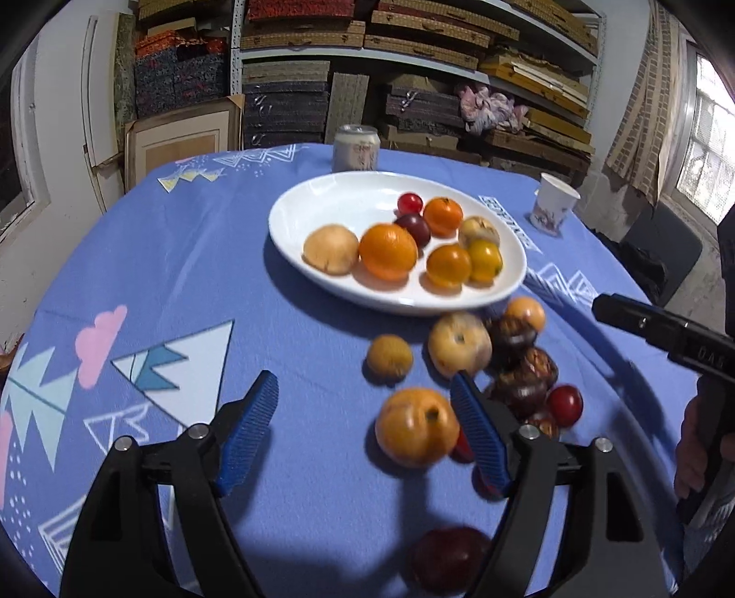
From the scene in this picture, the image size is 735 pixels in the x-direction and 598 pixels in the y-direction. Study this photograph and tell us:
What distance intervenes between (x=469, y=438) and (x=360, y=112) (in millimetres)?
1365

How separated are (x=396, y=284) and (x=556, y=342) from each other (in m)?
0.16

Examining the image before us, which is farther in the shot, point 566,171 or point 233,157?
point 566,171

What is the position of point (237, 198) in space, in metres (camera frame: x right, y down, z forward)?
(-0.167, -0.138, 0.333)

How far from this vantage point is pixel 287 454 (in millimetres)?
136

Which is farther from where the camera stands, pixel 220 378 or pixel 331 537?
pixel 220 378

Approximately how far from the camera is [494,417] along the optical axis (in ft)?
0.26

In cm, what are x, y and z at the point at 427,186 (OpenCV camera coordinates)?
(8.7, -15.4, 34.6)

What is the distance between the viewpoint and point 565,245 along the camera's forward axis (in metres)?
0.36

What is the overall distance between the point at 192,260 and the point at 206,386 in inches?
5.58

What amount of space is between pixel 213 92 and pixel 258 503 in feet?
4.90

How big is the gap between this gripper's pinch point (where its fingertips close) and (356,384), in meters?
0.04

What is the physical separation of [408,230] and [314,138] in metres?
1.18

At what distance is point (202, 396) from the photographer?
0.497 feet

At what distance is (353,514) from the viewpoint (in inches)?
4.55

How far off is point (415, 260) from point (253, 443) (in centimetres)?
17.3

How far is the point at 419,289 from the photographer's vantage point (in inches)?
9.05

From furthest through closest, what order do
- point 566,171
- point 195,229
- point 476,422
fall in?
point 566,171
point 195,229
point 476,422

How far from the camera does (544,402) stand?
0.509 feet

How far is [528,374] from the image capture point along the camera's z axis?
0.15 m

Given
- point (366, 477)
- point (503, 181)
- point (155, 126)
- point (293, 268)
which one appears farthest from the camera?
point (155, 126)

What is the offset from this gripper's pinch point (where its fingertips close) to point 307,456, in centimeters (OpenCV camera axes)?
(-3.0, 4.9, 0.6)

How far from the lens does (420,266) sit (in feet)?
0.83

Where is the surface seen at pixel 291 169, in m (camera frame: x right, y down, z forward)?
(-0.117, -0.218, 0.416)

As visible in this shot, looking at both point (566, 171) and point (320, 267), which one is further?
point (566, 171)

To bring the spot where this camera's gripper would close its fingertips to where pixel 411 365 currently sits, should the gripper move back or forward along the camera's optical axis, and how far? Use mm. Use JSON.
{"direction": "forward", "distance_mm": 41}

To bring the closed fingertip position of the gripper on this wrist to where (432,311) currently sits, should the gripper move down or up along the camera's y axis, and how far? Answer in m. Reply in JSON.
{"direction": "up", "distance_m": 0.029}
